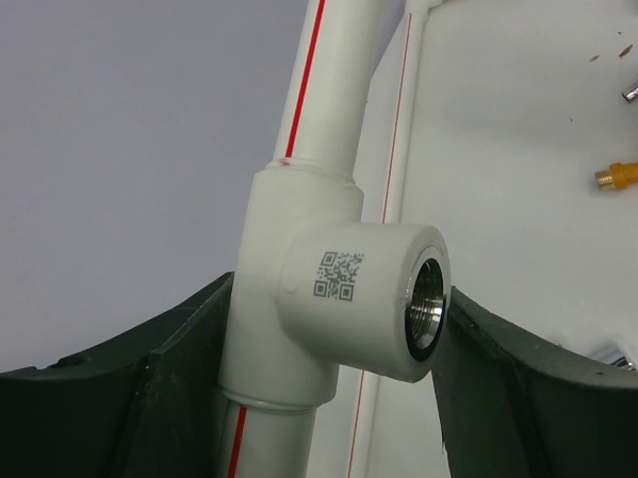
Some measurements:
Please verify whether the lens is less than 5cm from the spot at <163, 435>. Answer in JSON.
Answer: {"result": false}
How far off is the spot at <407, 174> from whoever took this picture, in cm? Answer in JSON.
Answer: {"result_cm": 54.2}
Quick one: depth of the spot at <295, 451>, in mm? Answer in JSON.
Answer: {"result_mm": 111}
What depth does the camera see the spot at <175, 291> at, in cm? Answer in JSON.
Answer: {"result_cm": 57.5}
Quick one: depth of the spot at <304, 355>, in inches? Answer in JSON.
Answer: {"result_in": 4.2}
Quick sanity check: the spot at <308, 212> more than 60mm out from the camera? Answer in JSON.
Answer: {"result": true}
